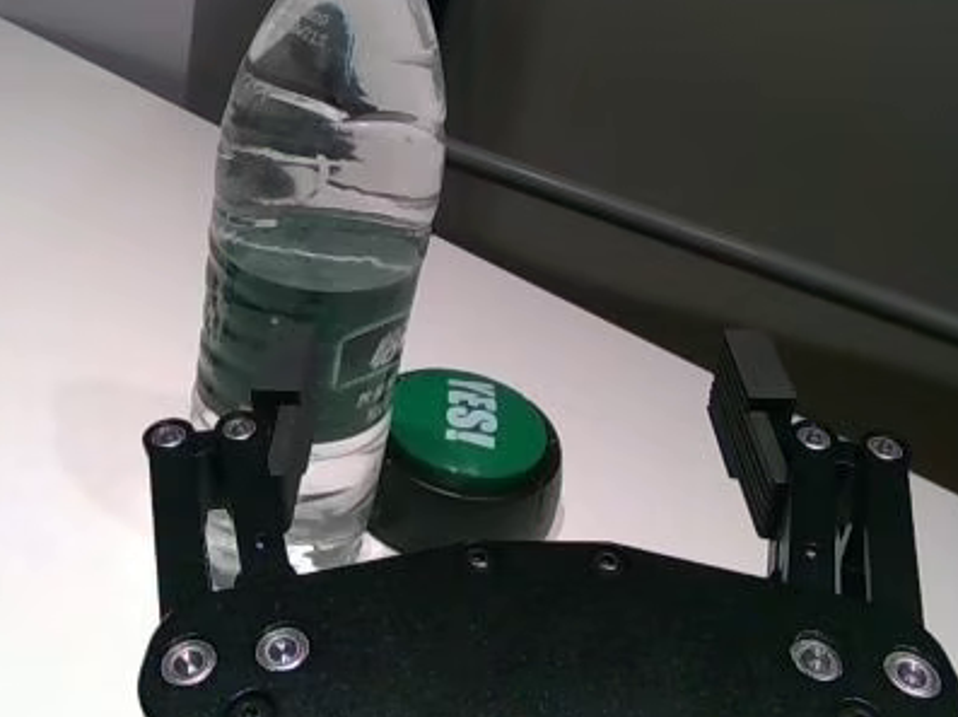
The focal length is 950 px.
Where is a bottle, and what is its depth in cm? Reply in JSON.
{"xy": [329, 179], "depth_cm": 22.1}
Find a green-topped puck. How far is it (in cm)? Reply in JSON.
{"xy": [474, 457], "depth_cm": 31.2}
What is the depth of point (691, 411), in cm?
44.2
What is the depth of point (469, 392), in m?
0.342
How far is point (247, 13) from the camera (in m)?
0.713
